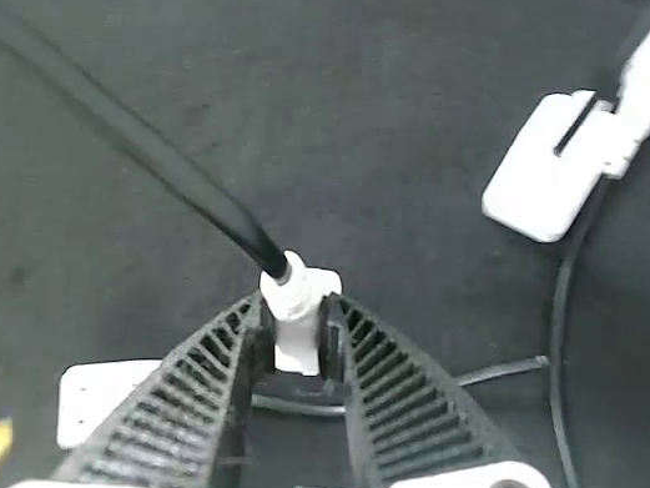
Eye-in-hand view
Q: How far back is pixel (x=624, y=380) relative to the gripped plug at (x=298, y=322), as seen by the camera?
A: It's 67 mm deeper.
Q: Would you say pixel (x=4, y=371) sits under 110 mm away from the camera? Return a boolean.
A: false
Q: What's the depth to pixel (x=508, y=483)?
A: I'd estimate 79 mm.
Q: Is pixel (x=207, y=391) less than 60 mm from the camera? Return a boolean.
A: false
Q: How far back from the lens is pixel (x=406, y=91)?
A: Maybe 248 mm.
